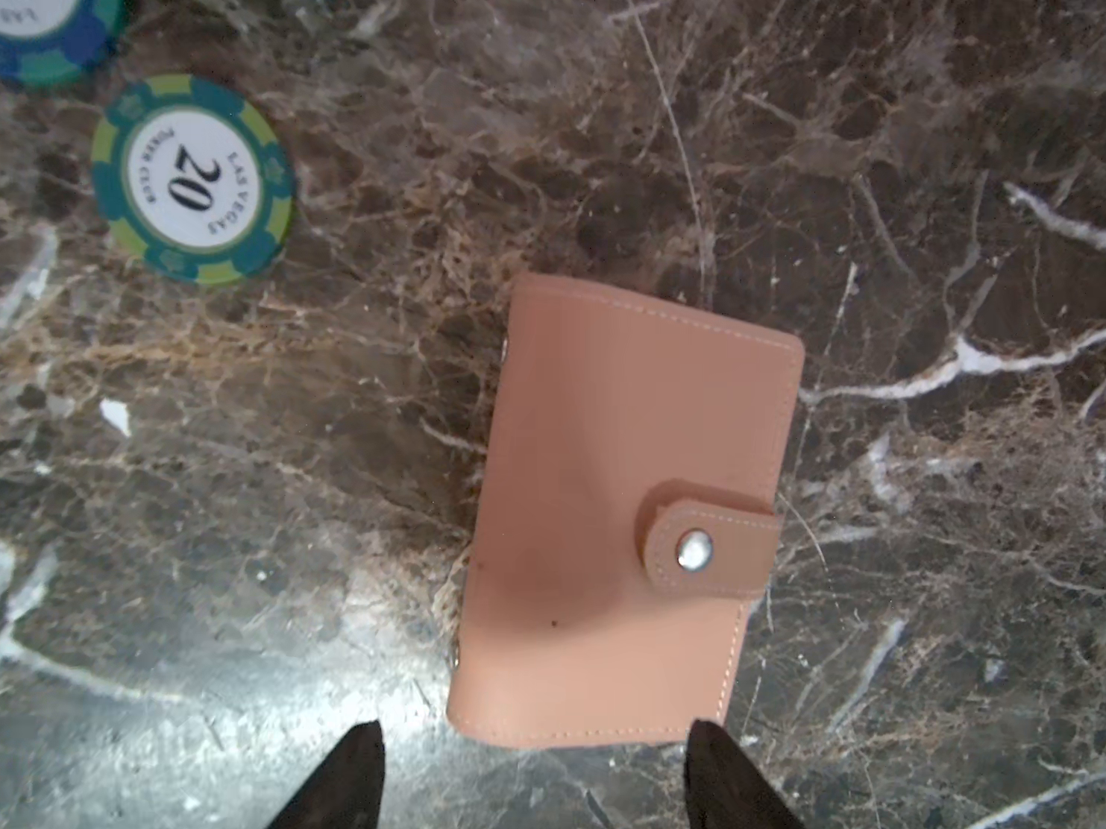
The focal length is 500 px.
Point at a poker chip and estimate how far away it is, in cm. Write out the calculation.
Pixel: (190, 162)
Endpoints: (150, 263), (236, 93)
Span in the image = √((236 − 150)² + (263 − 93)²) = 191 px
Physical span ≈ 3.9 cm
Depth = focal length × physical span / span in the image = 500 × 3.9 / 191 = 10.2 cm
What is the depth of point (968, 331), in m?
0.153
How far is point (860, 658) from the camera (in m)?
0.165
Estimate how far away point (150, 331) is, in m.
0.115
